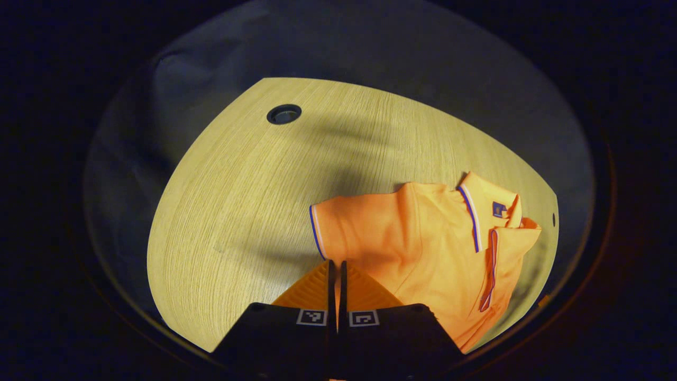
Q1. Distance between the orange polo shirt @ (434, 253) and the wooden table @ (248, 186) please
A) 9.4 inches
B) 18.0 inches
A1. A) 9.4 inches

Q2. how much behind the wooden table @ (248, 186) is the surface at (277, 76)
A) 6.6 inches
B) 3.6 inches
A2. B) 3.6 inches

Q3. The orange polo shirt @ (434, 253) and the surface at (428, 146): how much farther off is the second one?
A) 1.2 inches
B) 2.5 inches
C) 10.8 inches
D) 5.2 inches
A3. B) 2.5 inches

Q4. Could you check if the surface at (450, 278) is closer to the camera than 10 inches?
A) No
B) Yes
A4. B) Yes

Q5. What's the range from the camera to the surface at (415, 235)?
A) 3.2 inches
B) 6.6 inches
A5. B) 6.6 inches

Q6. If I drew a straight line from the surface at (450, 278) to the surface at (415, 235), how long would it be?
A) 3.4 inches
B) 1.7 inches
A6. A) 3.4 inches

